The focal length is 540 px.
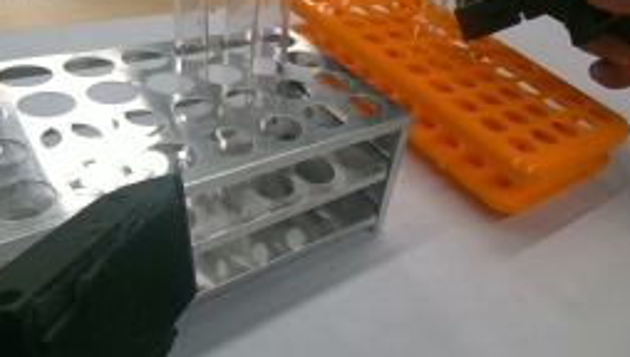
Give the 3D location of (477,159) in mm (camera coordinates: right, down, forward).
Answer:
(99, -11, 316)

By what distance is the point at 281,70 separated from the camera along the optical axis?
0.26 m

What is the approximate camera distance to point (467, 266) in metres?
0.28

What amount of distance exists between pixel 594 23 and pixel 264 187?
0.23 metres

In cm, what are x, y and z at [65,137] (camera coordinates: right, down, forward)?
(-8.5, -1.4, 20.1)

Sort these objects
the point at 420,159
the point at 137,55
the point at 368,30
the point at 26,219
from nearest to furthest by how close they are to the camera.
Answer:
the point at 26,219 < the point at 137,55 < the point at 420,159 < the point at 368,30

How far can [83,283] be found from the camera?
68 mm

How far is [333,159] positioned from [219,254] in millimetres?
67

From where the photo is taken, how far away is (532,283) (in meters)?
0.27

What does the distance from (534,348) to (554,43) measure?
0.42 m

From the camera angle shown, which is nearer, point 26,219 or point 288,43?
point 26,219

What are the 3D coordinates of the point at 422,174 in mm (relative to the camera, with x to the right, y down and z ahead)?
(70, -2, 338)

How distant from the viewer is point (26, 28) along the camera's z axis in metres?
0.45

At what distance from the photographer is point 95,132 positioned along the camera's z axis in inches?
8.10

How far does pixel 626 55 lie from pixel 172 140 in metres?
0.28

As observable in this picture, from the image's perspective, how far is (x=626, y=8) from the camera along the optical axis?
291mm

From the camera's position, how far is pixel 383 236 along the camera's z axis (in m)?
0.29

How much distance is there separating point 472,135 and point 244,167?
0.15 m

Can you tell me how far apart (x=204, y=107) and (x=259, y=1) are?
0.238 feet

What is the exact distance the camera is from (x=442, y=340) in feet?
0.79

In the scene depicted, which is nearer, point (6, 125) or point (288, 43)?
point (6, 125)

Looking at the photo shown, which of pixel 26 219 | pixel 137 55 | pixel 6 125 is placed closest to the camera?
pixel 26 219
